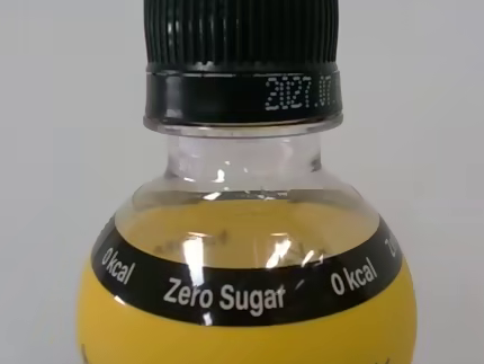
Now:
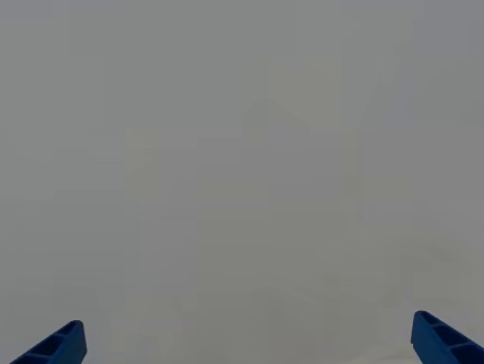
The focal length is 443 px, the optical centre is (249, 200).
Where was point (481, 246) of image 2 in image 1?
out of view
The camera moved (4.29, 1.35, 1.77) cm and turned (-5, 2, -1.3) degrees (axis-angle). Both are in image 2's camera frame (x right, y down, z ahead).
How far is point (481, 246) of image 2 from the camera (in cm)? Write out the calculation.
In image 1: out of view, so can't triangulate
Depth: about 26.6 cm
